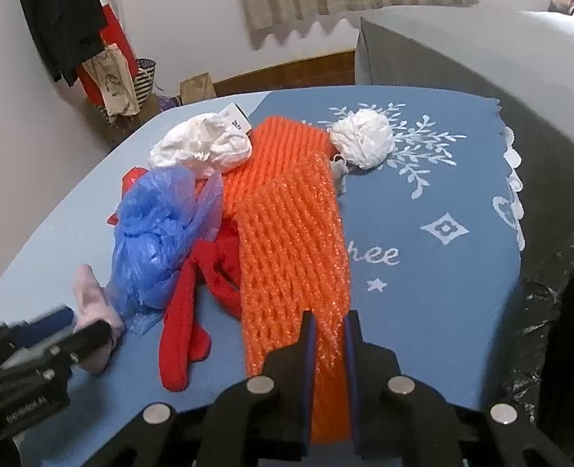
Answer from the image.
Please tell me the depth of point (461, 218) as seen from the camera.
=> 21.5 cm
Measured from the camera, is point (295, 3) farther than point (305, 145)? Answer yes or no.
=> yes
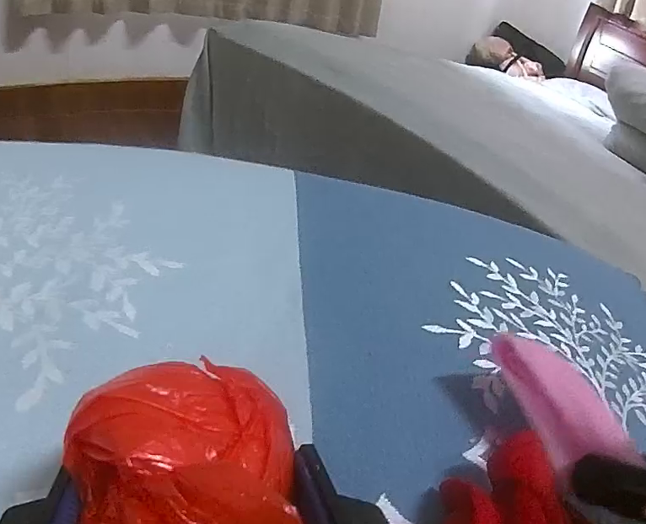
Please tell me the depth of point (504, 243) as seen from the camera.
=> 37.6 cm
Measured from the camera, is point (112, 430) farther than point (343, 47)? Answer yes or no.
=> no
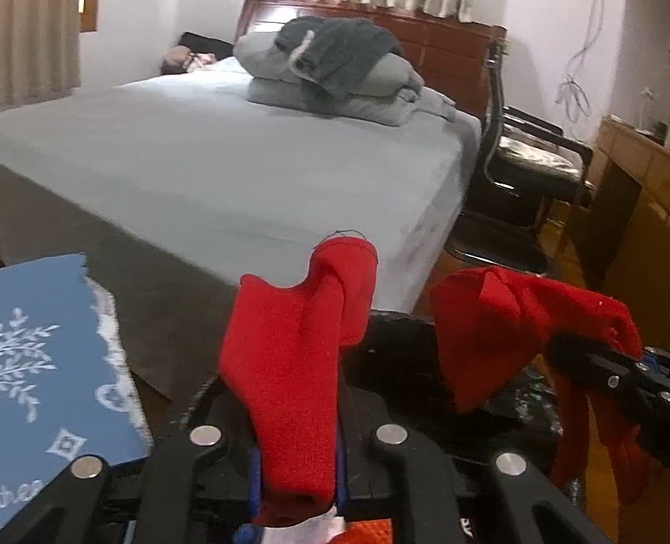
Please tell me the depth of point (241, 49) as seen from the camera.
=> 143.8 cm
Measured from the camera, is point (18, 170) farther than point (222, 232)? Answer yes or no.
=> yes
